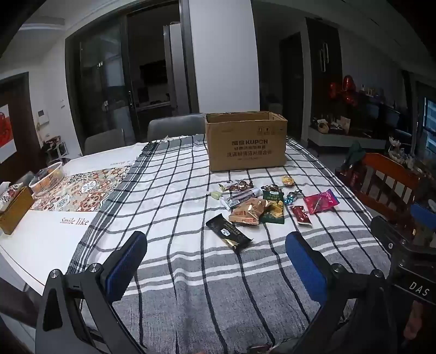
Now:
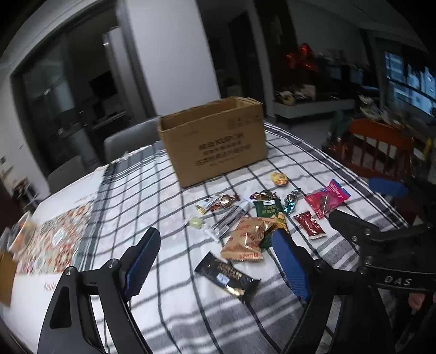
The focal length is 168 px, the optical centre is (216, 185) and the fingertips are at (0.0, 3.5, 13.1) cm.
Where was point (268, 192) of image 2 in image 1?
[275, 186]
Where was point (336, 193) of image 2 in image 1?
[328, 198]
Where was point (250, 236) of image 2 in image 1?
[253, 206]
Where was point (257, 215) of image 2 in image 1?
[263, 198]
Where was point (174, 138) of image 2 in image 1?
[215, 131]
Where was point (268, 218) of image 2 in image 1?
[270, 200]
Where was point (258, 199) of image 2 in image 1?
[266, 189]
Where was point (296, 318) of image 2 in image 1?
[272, 276]
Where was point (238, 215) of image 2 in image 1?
[248, 195]
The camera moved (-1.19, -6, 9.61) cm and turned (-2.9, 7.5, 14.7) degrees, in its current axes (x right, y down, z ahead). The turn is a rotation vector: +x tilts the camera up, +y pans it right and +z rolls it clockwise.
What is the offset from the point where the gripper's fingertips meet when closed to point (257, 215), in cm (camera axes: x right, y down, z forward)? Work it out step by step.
Same point in image 1: (263, 198)
Lens distortion: small
Without the rotation = (263, 198) rotated by (2.9, -7.5, -14.7) degrees = (241, 180)
Shift in y = 180 - 215 = -35 px
Pixels from centre = 180 - 185 = -5 px
Depth = (focal length · move down - pixels from centre · move ahead) / shift = (168 · (-6) - (-5) · 9.61) / (-35) = (-1008 - (-48.05)) / (-35) = -959.95 / (-35) = 27.4 cm
Right of the camera ≈ 7.1 cm
Down from the camera ≈ 5.1 cm
Offset = (right, down, depth) - fingertips = (7.1, 5.1, 27.4) - (0.0, 3.5, 13.1) = (7.1, 1.6, 14.3) cm
If I closed now, would that point be between the fingertips? no
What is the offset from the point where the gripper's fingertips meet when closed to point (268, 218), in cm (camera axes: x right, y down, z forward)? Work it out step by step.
Same point in image 1: (270, 200)
Lens distortion: small
Without the rotation = (270, 200) rotated by (2.9, -7.5, -14.7) degrees = (248, 180)
Shift in y = 180 - 218 = -38 px
Pixels from centre = 180 - 185 = -5 px
Depth = (focal length · move down - pixels from centre · move ahead) / shift = (168 · (-6) - (-5) · 9.61) / (-38) = (-1008 - (-48.05)) / (-38) = -959.95 / (-38) = 25.3 cm
Right of the camera ≈ 8.3 cm
Down from the camera ≈ 5.2 cm
Offset = (right, down, depth) - fingertips = (8.3, 5.2, 25.3) - (0.0, 3.5, 13.1) = (8.3, 1.7, 12.2) cm
If I closed now, would that point be between the fingertips? no
